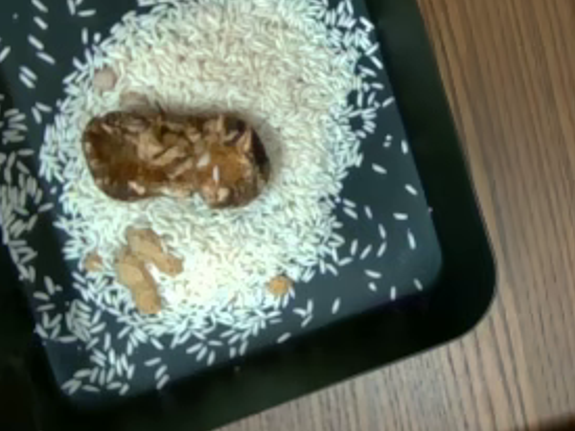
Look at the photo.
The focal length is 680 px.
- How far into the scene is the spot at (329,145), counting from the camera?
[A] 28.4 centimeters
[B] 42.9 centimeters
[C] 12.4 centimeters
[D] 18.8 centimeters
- A
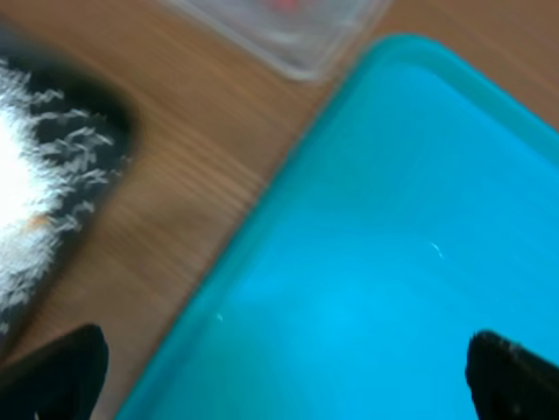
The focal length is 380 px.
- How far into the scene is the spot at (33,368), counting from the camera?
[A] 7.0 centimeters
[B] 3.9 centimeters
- A
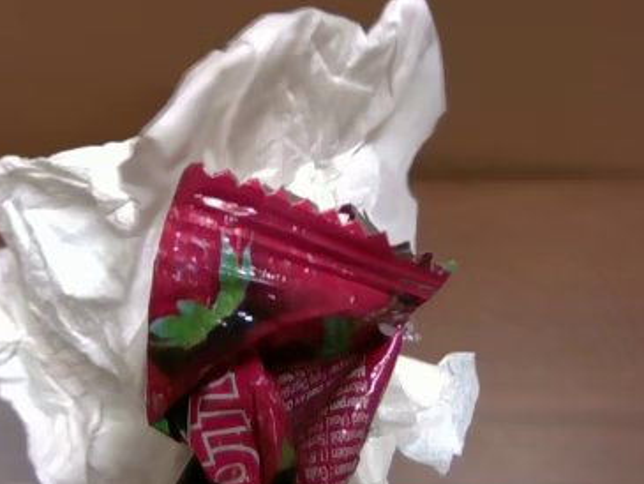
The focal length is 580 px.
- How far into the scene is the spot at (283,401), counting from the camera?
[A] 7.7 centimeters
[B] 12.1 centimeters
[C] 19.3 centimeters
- A
